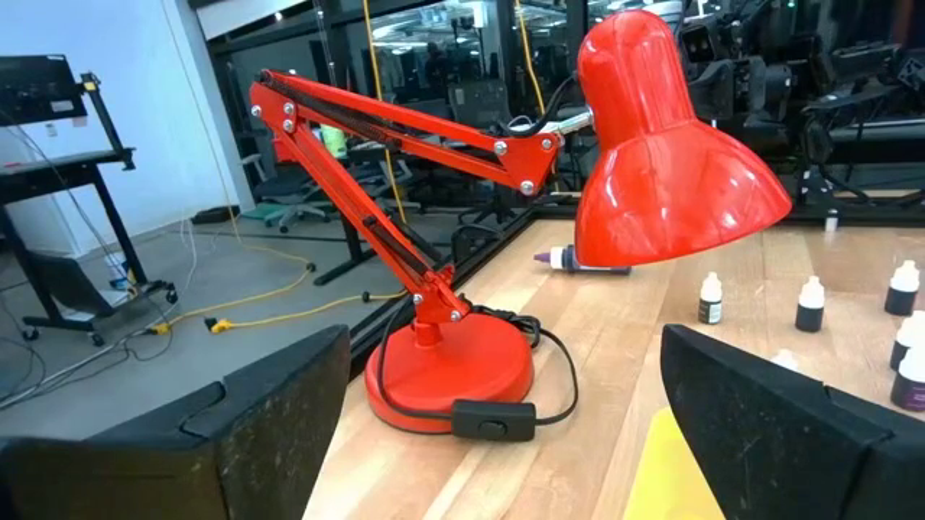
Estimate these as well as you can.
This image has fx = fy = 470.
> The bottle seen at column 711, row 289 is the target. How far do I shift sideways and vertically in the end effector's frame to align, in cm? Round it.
You'd move 22 cm to the right and 11 cm down.
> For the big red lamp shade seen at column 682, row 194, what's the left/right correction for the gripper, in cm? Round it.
Should be 10 cm to the right.
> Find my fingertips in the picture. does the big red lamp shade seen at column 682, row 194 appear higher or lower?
The big red lamp shade seen at column 682, row 194 is higher in the picture.
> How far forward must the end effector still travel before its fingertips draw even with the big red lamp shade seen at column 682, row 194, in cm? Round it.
14 cm.
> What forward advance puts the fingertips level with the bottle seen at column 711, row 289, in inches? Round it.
12 in ahead.
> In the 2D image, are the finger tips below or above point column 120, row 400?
In the 2D image, the finger tips are above point column 120, row 400.
